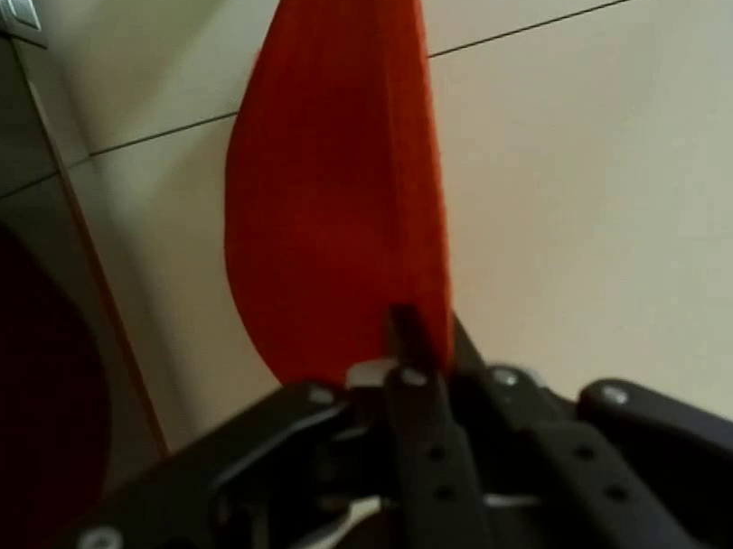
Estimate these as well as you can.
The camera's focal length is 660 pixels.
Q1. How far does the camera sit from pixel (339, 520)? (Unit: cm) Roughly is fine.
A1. About 12 cm.

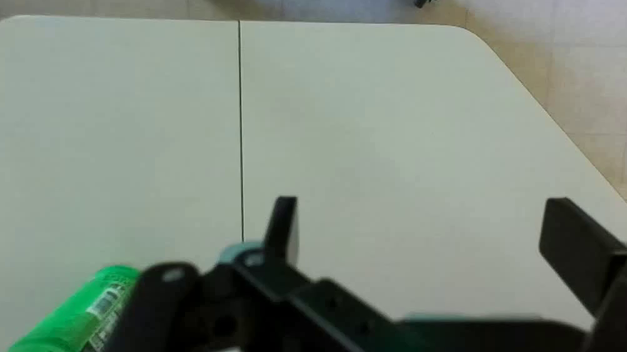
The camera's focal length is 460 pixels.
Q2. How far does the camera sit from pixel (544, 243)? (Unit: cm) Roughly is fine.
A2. About 16 cm.

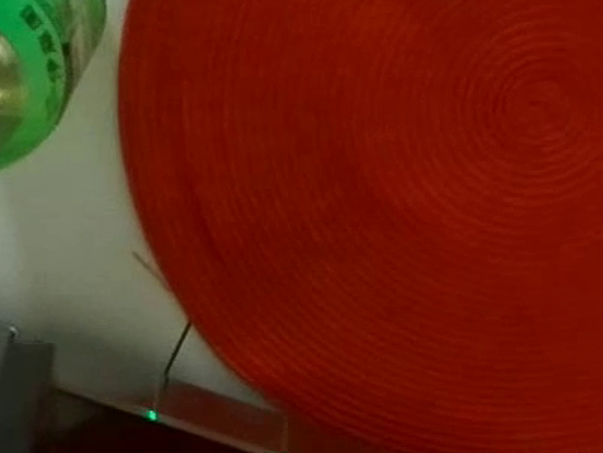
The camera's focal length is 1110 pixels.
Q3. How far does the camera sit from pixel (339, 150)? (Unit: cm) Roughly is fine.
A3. About 50 cm.

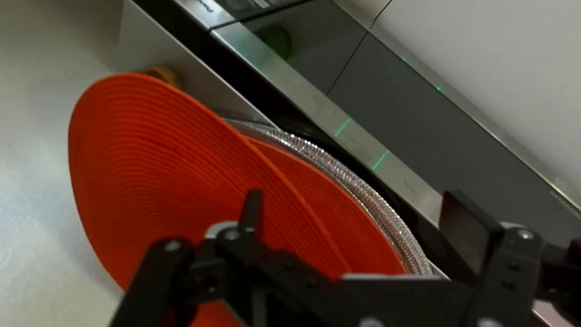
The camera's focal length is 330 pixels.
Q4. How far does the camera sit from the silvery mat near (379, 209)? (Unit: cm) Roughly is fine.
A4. About 26 cm.

